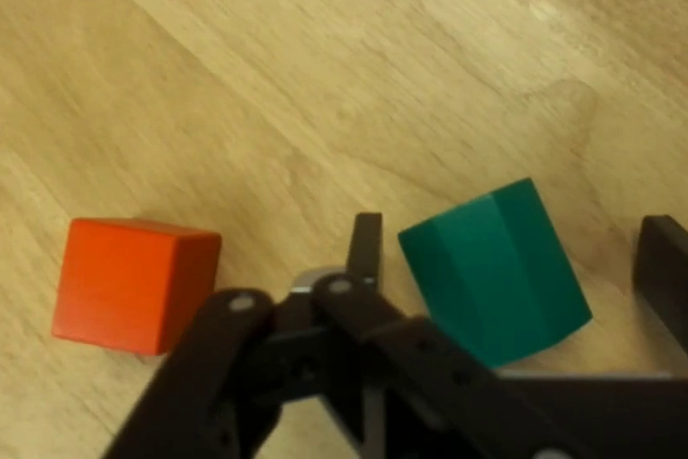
In a left-right mirrored copy of the photo, which side of the orange block at (133, 285) is the green block at (495, 275) on, right or left?

left

If the orange block at (133, 285) were shoved sideways into the green block at (495, 275), which side of the orange block at (133, 285) would take the hit, right or left, as the camera sees it?

right

